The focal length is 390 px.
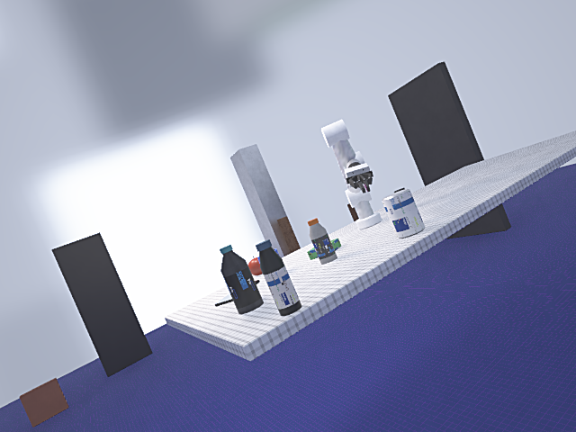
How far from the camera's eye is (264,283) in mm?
1151

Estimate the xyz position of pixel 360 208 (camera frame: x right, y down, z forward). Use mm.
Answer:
(265, -28, 1410)

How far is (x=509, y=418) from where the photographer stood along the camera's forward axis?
1.156 meters

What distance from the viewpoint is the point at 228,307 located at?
1.029 metres

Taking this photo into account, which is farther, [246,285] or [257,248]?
[246,285]

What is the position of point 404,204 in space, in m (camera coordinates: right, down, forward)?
(0.285, -0.028, 0.946)

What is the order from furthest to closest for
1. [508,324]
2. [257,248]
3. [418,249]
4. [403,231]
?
[508,324] → [403,231] → [418,249] → [257,248]

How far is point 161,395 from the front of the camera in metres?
2.575

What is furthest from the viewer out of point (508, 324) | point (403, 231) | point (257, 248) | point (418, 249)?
point (508, 324)

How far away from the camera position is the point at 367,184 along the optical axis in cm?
114.1

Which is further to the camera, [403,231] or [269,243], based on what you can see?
[403,231]

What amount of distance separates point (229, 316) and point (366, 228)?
671 mm

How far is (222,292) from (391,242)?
616mm

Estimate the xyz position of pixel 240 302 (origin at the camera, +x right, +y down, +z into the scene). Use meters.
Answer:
(-0.107, 0.197, 0.876)

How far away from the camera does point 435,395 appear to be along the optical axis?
140.2 centimetres

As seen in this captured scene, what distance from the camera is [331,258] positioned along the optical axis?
105.8cm

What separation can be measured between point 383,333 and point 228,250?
58.41 inches

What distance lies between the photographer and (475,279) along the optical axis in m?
2.303

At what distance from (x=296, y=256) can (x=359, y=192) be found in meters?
0.330

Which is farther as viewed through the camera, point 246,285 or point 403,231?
point 403,231

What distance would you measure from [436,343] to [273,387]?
855 mm

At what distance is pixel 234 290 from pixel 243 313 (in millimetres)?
58

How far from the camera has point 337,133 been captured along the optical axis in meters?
1.296
